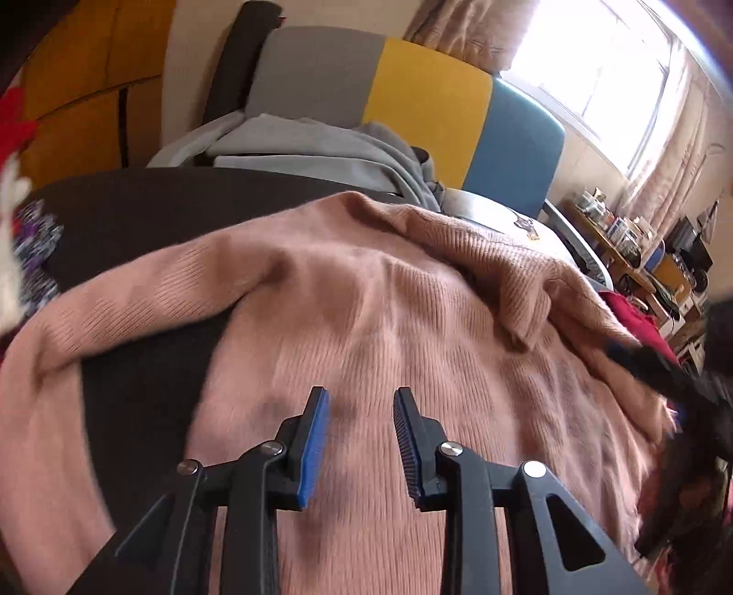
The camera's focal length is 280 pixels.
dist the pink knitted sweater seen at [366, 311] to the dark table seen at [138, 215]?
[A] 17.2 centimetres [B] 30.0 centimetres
B

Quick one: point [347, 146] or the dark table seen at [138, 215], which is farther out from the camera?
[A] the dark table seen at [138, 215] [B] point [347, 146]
B

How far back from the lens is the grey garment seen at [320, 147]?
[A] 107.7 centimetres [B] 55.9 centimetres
B

